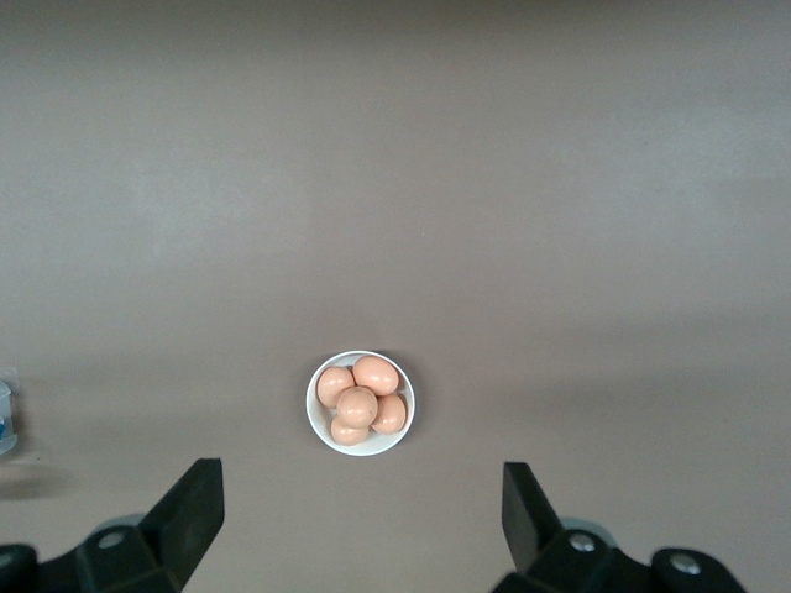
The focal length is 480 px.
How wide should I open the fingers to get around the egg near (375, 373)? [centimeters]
3.4

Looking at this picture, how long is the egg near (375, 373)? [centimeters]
5.2

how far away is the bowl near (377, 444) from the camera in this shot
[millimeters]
531

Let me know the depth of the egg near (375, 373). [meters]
0.510

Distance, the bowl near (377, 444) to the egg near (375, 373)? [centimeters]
8.5

